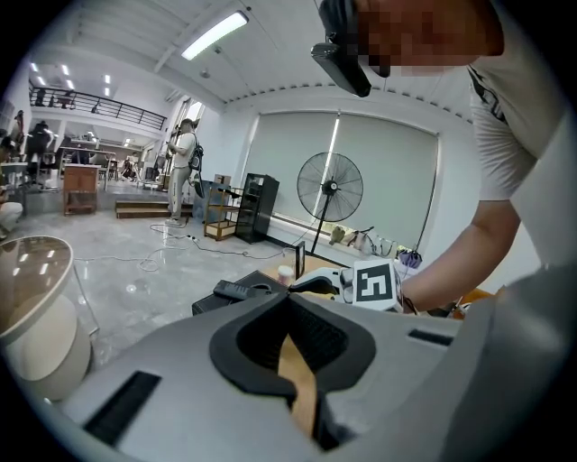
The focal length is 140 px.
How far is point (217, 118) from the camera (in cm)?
287.6
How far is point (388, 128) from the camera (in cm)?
165.9
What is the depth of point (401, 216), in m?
1.723
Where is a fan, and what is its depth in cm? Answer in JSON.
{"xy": [329, 181], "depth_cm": 147.5}
